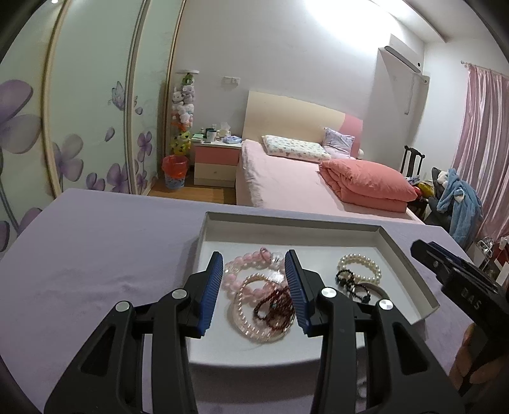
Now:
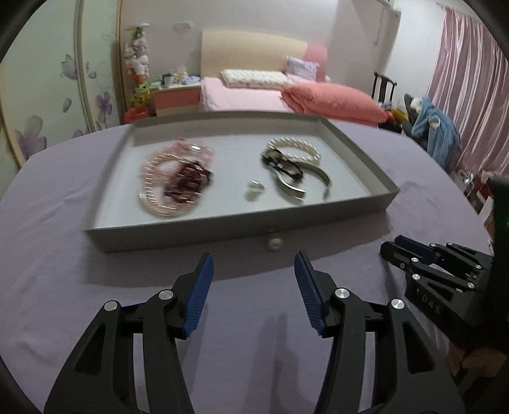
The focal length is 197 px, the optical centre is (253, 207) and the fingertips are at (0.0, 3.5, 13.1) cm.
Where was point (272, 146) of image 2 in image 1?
[344, 265]
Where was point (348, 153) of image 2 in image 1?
[401, 268]
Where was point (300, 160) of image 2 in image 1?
[367, 281]
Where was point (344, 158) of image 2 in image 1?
[396, 271]
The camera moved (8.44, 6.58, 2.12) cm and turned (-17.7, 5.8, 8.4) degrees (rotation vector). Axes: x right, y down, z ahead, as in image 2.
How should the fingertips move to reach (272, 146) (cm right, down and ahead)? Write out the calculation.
Same point in image 1: (344, 265)
Lens distortion: too large to triangulate
Depth ≈ 26.3 cm
Right of the camera ≈ 2.6 cm
Down from the camera ≈ -8.3 cm
From the fingertips = (right, down, depth) − fingertips = (2.6, -8.3, 26.3) − (0.0, 3.5, 13.1) = (2.6, -11.8, 13.2) cm
Would closing now pinch that exact spot? no
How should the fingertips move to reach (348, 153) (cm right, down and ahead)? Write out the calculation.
Same point in image 1: (401, 268)
Lens distortion: too large to triangulate
Depth ≈ 27.2 cm
Right of the camera ≈ 14.8 cm
Down from the camera ≈ -8.3 cm
From the fingertips = (right, down, depth) − fingertips = (14.8, -8.3, 27.2) − (0.0, 3.5, 13.1) = (14.8, -11.8, 14.1) cm
Would closing now pinch that exact spot? no
